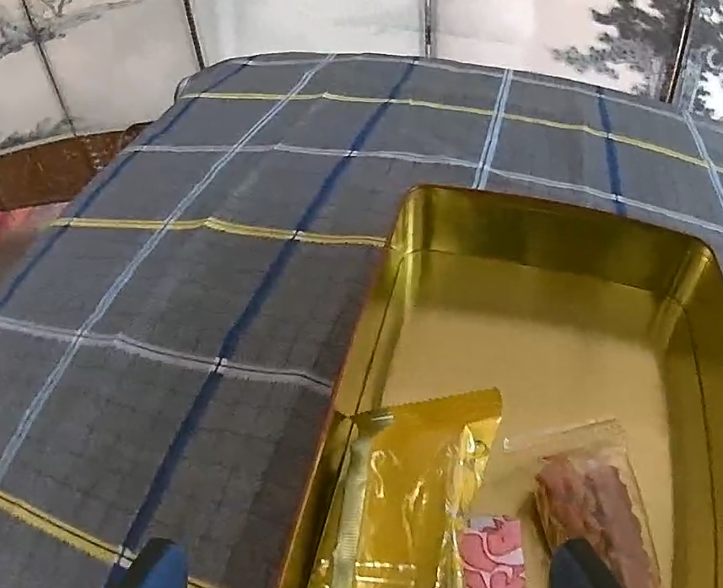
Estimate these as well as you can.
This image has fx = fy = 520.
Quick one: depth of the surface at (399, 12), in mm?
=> 947 millimeters.
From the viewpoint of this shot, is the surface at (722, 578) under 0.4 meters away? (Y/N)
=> Y.
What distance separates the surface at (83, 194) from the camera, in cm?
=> 41.2 centimeters.
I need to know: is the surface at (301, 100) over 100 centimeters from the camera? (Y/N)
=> N.
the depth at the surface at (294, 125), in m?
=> 0.452 meters.
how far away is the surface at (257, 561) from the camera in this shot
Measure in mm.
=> 186 millimeters.
